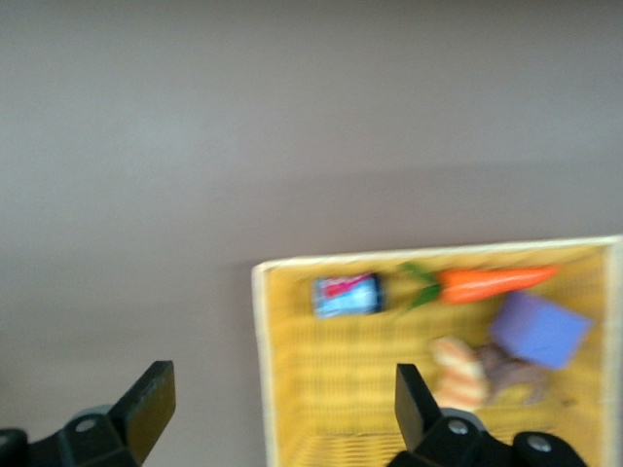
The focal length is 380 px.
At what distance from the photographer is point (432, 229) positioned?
0.46 metres

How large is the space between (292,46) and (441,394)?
456 mm

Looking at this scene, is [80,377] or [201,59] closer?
[201,59]

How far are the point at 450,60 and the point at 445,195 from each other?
0.512ft

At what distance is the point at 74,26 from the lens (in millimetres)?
446

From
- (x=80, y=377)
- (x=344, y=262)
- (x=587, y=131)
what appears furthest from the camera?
(x=80, y=377)

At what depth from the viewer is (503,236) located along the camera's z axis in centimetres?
45.7

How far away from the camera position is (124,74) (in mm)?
450

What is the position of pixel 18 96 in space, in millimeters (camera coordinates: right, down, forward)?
(-363, -170, 458)

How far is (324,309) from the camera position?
0.42m

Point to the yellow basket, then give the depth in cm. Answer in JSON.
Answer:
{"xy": [291, 388], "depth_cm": 46.8}

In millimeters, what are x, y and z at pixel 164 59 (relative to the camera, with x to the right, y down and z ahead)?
(-178, -210, 447)

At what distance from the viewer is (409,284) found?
0.46m

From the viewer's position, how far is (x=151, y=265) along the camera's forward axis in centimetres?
47.6

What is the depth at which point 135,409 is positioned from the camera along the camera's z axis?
117 mm

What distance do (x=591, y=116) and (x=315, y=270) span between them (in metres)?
0.37

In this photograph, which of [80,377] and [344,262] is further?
[80,377]

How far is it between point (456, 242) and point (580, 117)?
8.05 inches
